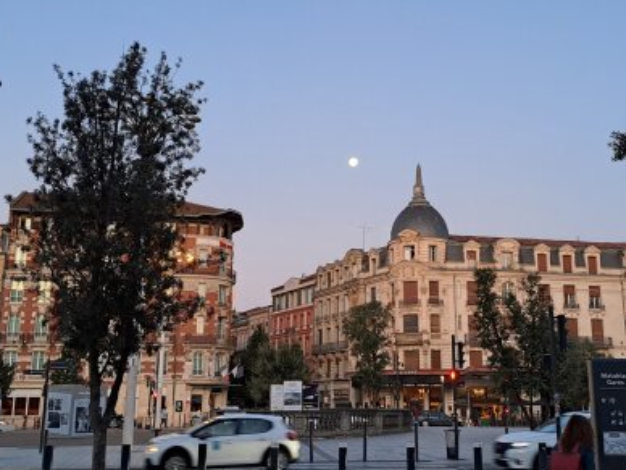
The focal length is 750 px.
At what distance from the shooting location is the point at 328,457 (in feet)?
87.1

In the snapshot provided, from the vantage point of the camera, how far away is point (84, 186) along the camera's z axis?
13913mm

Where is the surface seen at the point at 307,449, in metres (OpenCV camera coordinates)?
(-0.21, 8.59, 30.15)

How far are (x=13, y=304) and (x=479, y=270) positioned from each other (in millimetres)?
40739

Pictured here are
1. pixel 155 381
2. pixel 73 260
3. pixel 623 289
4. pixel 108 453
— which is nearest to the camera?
pixel 73 260

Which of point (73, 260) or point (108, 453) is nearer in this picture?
point (73, 260)

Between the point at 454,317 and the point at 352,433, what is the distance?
34443 millimetres

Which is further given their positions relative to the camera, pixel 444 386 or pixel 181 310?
pixel 444 386

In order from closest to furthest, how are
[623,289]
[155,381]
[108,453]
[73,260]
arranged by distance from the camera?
[73,260] < [108,453] < [155,381] < [623,289]

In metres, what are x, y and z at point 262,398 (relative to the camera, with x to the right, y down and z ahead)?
(-4.64, 15.01, 69.54)

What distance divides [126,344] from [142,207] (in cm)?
252

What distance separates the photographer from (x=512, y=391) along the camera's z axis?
158 feet

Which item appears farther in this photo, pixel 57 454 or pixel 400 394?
pixel 400 394

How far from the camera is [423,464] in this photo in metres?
24.2

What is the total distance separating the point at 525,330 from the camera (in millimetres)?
47083

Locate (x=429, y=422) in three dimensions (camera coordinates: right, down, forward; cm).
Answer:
(921, 1470, 5874)

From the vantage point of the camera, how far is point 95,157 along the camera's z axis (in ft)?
46.2

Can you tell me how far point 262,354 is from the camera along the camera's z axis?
71387 millimetres

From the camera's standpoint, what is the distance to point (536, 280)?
171 ft

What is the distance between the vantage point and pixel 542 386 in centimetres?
4521

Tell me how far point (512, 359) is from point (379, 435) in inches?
459

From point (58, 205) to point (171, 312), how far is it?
282 cm

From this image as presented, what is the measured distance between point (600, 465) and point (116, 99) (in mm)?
11578
